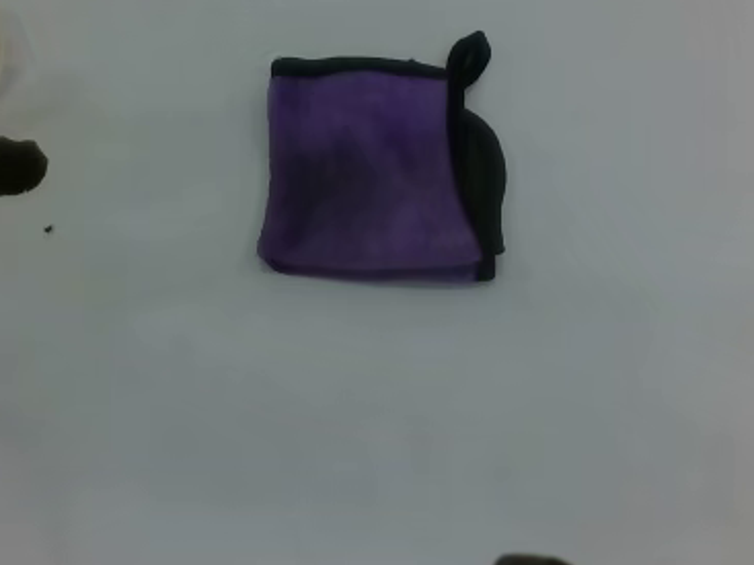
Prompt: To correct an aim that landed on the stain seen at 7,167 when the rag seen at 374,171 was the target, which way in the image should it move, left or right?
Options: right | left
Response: right

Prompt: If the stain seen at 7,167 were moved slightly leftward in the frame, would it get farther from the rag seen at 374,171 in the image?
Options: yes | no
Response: yes

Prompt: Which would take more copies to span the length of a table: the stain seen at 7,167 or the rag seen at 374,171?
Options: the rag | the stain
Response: the stain

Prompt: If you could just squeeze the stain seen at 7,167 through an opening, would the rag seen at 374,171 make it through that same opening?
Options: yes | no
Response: no

